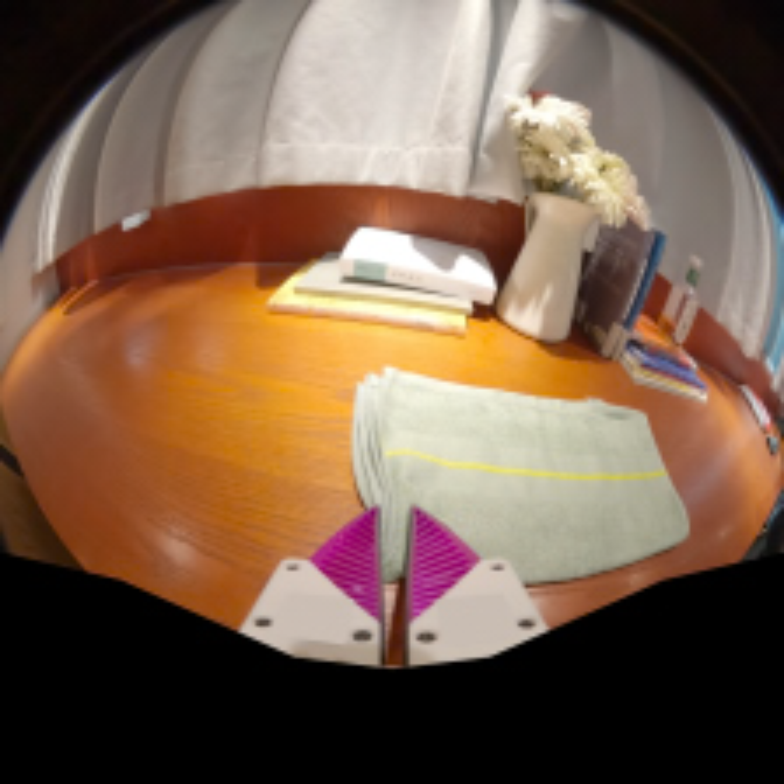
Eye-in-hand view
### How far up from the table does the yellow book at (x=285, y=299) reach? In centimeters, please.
1.8

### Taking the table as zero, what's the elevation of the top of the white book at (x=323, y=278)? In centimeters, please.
3.1

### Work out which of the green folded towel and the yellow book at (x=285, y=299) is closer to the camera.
green folded towel

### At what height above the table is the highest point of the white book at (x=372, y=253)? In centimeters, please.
8.3

